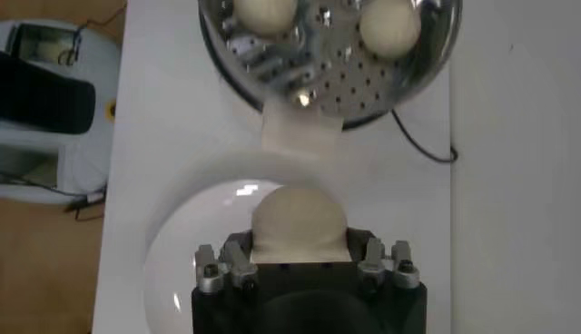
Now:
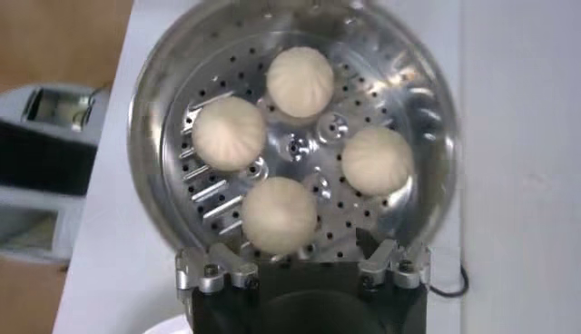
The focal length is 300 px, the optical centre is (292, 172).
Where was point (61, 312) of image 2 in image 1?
[110, 193]
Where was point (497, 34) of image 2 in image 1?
out of view
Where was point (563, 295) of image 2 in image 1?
[530, 164]
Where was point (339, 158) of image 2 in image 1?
[357, 26]
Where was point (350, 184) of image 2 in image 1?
[368, 47]
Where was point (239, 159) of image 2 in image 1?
[277, 17]
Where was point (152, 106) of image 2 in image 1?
out of view
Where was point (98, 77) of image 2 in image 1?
[76, 19]
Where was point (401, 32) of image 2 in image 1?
out of view
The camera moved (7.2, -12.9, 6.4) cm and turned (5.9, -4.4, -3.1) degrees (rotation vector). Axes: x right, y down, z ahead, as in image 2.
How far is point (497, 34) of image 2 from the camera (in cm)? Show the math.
Match in image 1: out of view, so can't triangulate
Depth ≈ 57.8 cm
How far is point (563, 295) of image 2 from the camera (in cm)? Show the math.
Match in image 1: (530, 164)
Lens distortion: small
Without the rotation = (530, 164) rotated by (-5.9, 4.4, 3.1) degrees = (571, 210)
Shift in y = 210 − 295 = -85 px
Pixels from centre = 210 − 172 = 38 px
Depth = (focal length × move down − pixels from centre × move ahead) / shift = (300 × (-12.9) − 38 × 6.4) / (-85) = (-3870 − 243.2) / (-85) = -4113.2 / (-85) = 48.4 cm
